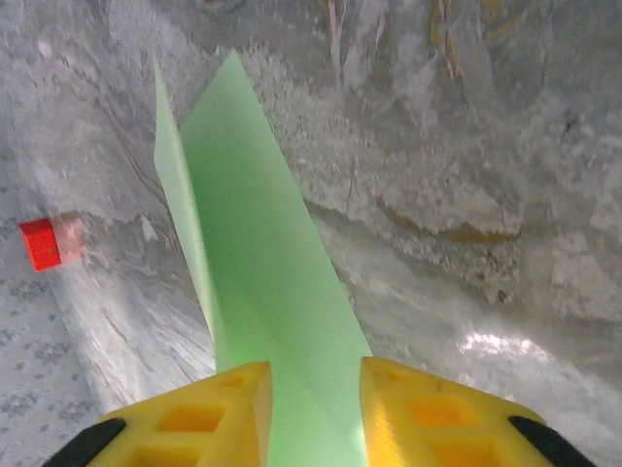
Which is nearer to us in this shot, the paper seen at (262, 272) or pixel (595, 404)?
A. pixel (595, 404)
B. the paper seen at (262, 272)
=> A. pixel (595, 404)
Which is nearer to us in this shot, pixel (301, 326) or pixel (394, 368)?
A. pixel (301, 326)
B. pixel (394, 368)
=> B. pixel (394, 368)
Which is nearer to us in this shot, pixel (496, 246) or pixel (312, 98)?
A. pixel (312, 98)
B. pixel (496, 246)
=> B. pixel (496, 246)
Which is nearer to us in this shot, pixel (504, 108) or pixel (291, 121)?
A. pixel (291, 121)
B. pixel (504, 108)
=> B. pixel (504, 108)
